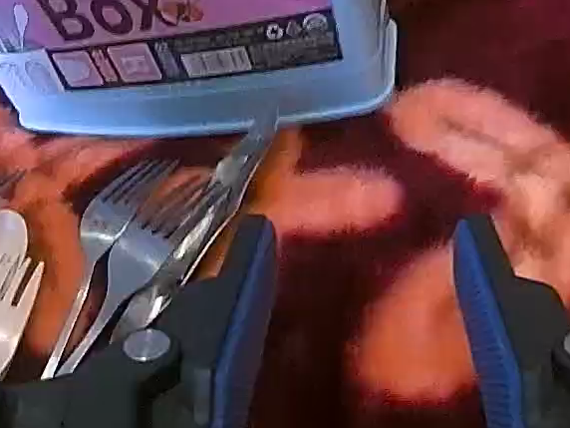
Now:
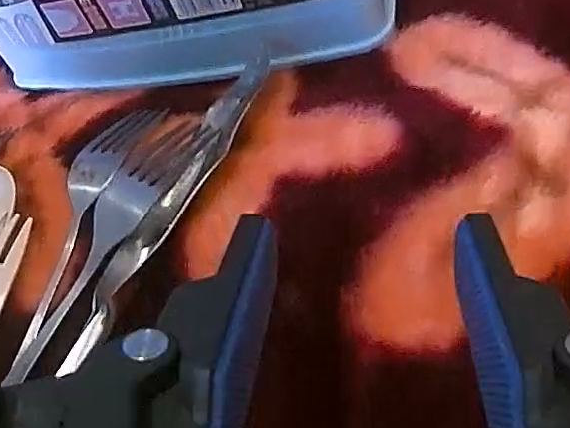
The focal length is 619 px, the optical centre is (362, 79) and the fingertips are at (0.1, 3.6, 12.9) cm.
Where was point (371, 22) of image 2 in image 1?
[373, 84]
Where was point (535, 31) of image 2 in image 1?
[529, 97]
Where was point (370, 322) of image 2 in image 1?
[372, 373]
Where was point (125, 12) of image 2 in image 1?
[136, 67]
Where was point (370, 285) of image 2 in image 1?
[372, 339]
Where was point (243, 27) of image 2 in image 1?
[251, 86]
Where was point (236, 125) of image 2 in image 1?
[246, 183]
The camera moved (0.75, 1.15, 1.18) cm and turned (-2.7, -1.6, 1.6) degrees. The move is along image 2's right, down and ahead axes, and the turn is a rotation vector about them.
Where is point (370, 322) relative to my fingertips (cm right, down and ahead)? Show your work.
Match in image 1: (372, 373)
Lens distortion: large, but it mostly cancels out here
Without the rotation = (372, 373) rotated by (2.7, 1.6, -1.6) degrees = (397, 338)
Shift in x = 397 - 370 = 27 px
Pixels from centre = 397 - 362 = 35 px
Depth = (focal length * move right - pixels from centre * move ahead) / shift = (619 * 0.75 - 35 * 1.18) / 27 = (464.25 - 41.3) / 27 = 422.95 / 27 = 15.7 cm
Right of the camera ≈ 0.2 cm
Down from the camera ≈ 6.5 cm
From the fingertips = (right, down, depth) - fingertips = (0.2, 6.5, 15.7) - (0.1, 3.6, 12.9) = (0.1, 2.9, 2.8) cm
Between the fingers? no
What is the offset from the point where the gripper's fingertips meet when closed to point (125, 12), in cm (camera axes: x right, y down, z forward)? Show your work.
Match in image 1: (136, 67)
Lens distortion: too large to triangulate
Depth by eye ≈ 21.4 cm
Right of the camera ≈ -8.7 cm
Down from the camera ≈ -2.4 cm
From the fingertips = (right, down, depth) - fingertips = (-8.7, -2.4, 21.4) - (0.1, 3.6, 12.9) = (-8.8, -6.0, 8.5) cm
Between the fingers? no
